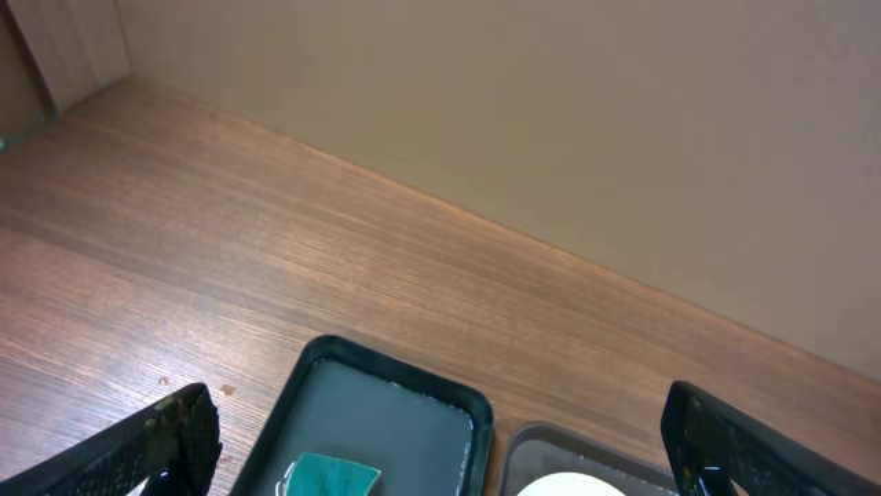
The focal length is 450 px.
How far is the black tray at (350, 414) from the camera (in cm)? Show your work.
True size ~ 20.0 cm
Edges: (269, 416), (492, 416)
Apparent size = 492 - 269 = 223 px
Distance from the camera = focal length * true size / apparent size = 450 * 20.0 / 223 = 40.4 cm
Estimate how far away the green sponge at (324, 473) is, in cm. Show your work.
True size ~ 6.9 cm
Edges: (291, 473), (379, 473)
Apparent size = 379 - 291 = 88 px
Distance from the camera = focal length * true size / apparent size = 450 * 6.9 / 88 = 35.3 cm
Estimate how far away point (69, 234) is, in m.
0.455
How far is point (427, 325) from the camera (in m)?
0.501
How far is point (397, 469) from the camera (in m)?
0.398
